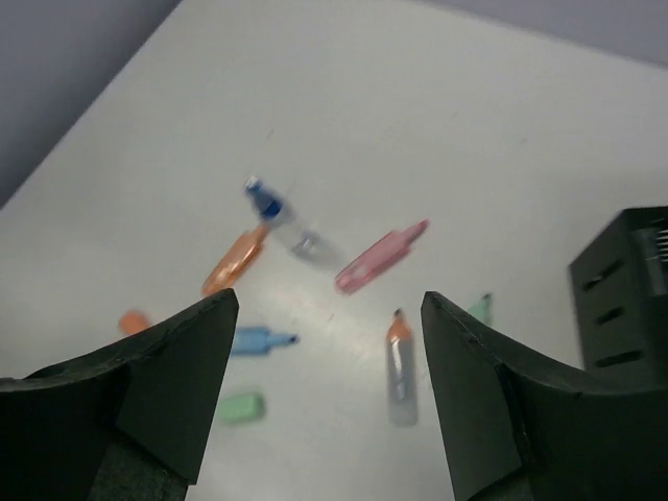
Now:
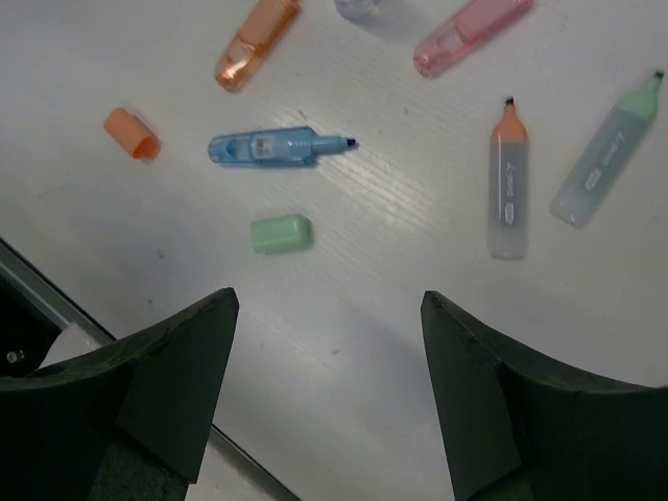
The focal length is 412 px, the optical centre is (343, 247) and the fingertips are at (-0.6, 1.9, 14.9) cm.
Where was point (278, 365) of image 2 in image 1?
out of view
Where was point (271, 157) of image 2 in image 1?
[239, 347]
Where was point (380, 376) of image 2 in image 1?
out of view
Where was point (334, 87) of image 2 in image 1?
[283, 299]
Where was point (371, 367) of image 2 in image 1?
out of view
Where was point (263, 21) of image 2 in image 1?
[238, 254]
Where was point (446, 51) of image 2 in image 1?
[356, 278]
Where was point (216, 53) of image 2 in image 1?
[205, 274]
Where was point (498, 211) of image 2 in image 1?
[394, 389]
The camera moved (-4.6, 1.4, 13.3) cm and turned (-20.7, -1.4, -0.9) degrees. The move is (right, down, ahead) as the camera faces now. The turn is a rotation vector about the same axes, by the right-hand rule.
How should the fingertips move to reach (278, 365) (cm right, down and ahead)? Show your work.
Same point in image 1: out of view, so can't triangulate
Estimated depth ≈ 30.9 cm
Right of the camera = (x - centre x) · depth / focal length = (278 - 343) · 30.9 / 412 = -4.9 cm
Down from the camera = (y - centre y) · depth / focal length = (365 - 247) · 30.9 / 412 = 8.8 cm
Offset = (right, down, depth) - fingertips = (-4.9, 8.8, 30.9) - (-0.6, 1.9, 14.9) = (-4.3, 6.9, 16.0) cm
Between the fingers? no
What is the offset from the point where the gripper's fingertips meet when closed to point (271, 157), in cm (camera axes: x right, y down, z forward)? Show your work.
Same point in image 1: (239, 347)
Lens distortion: small, but the shift is too small to rely on once the turn is undone
Estimated depth ≈ 29.8 cm
Right of the camera = (x - centre x) · depth / focal length = (271 - 343) · 29.8 / 412 = -5.2 cm
Down from the camera = (y - centre y) · depth / focal length = (157 - 247) · 29.8 / 412 = -6.5 cm
Offset = (right, down, depth) - fingertips = (-5.2, -6.5, 29.8) - (-0.6, 1.9, 14.9) = (-4.6, -8.4, 14.9) cm
Between the fingers? no
